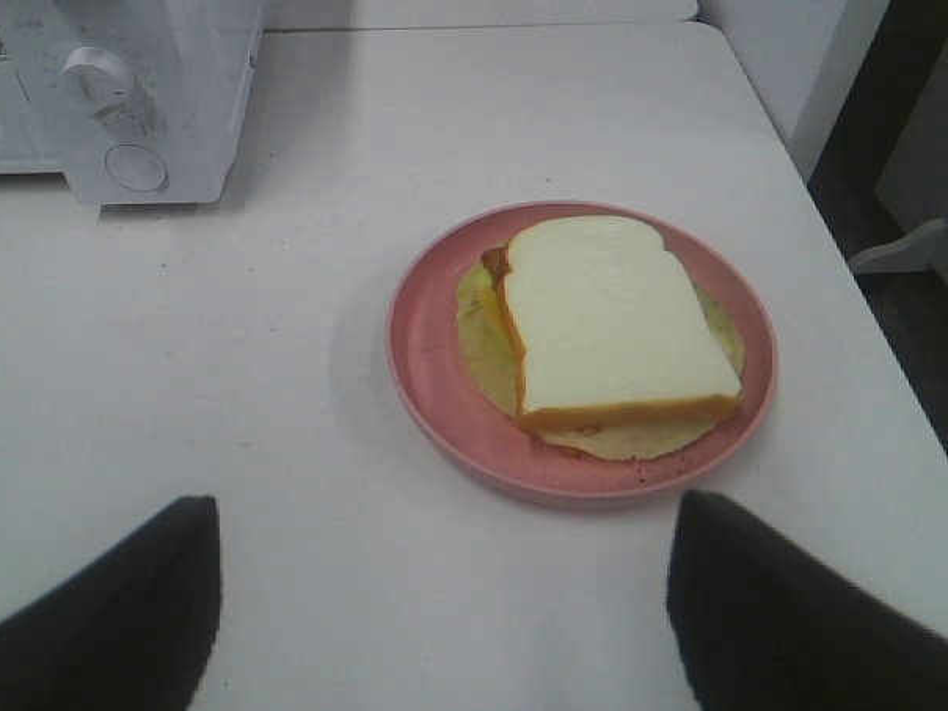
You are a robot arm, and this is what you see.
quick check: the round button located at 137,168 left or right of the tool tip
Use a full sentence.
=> The side of the gripper that the round button located at 137,168 is on is the left.
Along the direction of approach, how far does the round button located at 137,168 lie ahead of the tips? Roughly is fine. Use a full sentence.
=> The approach-axis offset between the TCP and the round button located at 137,168 is 401 millimetres.
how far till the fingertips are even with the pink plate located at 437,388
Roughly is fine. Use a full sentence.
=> The forward distance from the fingertips along the tool axis to the pink plate is 295 millimetres.
